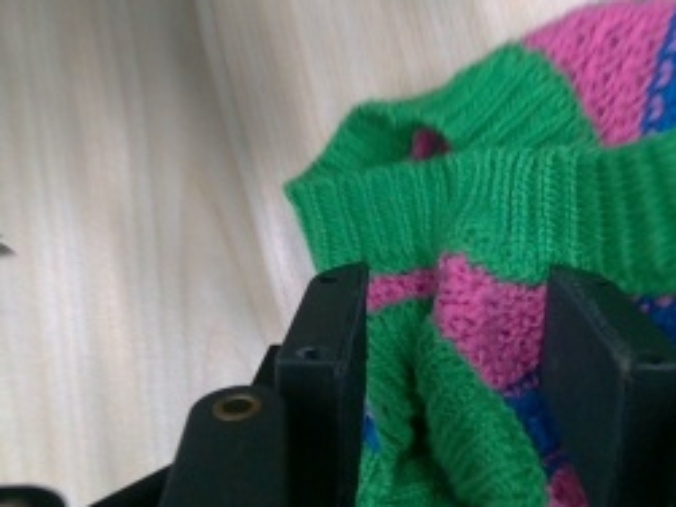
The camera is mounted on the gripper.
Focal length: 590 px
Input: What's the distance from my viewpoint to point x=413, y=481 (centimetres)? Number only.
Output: 9.6
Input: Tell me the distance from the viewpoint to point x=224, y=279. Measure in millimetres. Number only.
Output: 152
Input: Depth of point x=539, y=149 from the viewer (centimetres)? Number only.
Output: 9.2
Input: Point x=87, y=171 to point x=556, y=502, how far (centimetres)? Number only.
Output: 14.6
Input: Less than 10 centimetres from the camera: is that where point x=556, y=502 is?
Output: Yes
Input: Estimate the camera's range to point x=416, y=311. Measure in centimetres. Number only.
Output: 10.2
